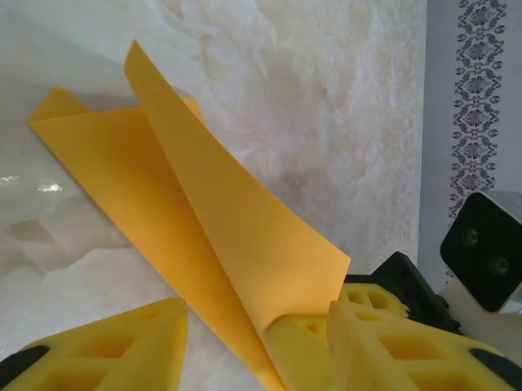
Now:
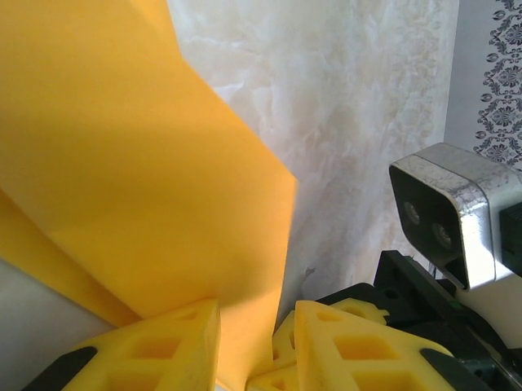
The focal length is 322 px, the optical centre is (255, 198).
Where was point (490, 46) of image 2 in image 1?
[454, 126]
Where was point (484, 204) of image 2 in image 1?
moved
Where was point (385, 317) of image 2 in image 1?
moved
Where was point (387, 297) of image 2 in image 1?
moved
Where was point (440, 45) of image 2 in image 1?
[406, 125]
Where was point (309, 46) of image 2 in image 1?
[292, 129]
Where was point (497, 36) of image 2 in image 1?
[459, 119]
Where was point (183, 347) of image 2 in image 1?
on the gripper
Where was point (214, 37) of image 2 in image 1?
[239, 127]
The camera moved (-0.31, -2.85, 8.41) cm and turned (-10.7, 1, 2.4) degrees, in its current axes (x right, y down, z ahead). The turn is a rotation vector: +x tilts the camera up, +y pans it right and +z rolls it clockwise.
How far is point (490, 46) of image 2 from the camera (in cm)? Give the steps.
Match in image 1: (454, 126)
Lens distortion: small
Corrected for the turn = (454, 126) rotated by (10.7, -1, -2.4) degrees = (454, 52)
Shift in x = 454 − 490 = -36 px
Pixels from centre = 454 − 255 = 199 px
Depth = (focal length × move right − pixels from centre × move ahead) ÷ shift = (322 × (-0.31) − 199 × 8.41) ÷ (-36) = (-99.82 − 1673.59) ÷ (-36) = -1773.41 ÷ (-36) = 49.3 cm
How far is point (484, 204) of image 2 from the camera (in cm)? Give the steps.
Match in image 1: it moved, so can't triangulate
Depth ≈ 8.5 cm
